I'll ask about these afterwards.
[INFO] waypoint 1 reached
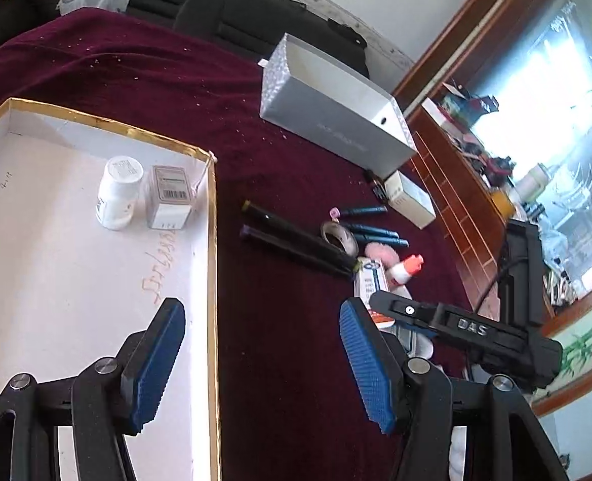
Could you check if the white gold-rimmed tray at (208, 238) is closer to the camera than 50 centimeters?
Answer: Yes
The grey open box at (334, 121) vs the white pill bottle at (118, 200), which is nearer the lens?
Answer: The white pill bottle
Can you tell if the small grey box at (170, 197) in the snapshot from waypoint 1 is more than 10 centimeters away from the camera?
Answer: Yes
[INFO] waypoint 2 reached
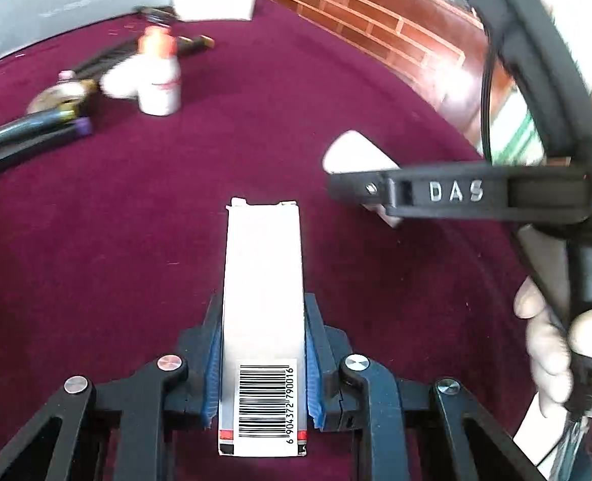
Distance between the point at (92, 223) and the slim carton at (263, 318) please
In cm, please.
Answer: Roughly 13.4 centimeters
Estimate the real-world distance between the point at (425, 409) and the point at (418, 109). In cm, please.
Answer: Roughly 33.7 centimeters
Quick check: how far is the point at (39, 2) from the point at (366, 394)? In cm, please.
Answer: Roughly 49.6 centimeters
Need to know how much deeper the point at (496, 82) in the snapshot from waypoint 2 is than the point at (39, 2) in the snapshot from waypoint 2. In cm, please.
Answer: Roughly 49.2 centimeters
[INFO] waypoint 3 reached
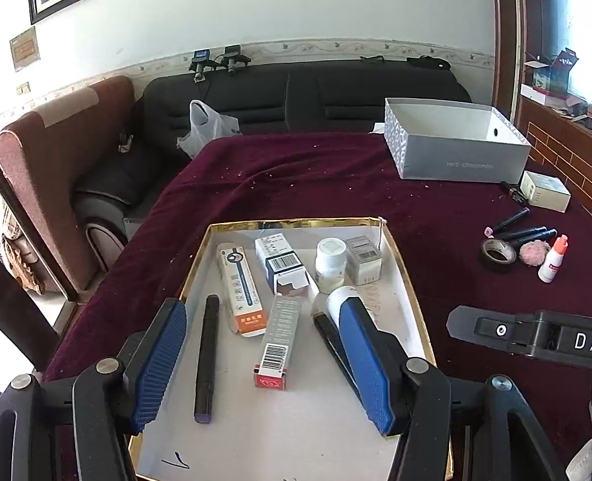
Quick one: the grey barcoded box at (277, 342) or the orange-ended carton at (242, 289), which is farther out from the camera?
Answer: The orange-ended carton
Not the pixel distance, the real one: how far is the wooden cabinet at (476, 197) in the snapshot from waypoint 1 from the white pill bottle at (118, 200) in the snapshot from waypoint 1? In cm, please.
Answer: Roughly 119.0 centimeters
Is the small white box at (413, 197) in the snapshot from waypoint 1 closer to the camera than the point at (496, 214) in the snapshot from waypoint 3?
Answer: No
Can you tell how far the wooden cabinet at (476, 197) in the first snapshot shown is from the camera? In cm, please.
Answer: Roughly 104.4 centimeters
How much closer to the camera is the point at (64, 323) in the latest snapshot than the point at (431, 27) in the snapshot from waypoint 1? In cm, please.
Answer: 87.8 centimeters
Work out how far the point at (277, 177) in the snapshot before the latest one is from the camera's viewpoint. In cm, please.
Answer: Roughly 21.5 centimeters
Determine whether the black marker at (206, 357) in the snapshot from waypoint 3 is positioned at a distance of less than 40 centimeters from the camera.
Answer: Yes
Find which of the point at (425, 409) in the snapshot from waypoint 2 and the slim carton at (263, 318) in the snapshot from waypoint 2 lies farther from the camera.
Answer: The slim carton at (263, 318) in the snapshot from waypoint 2
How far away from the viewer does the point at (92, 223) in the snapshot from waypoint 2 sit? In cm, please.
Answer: Roughly 16.1 centimeters
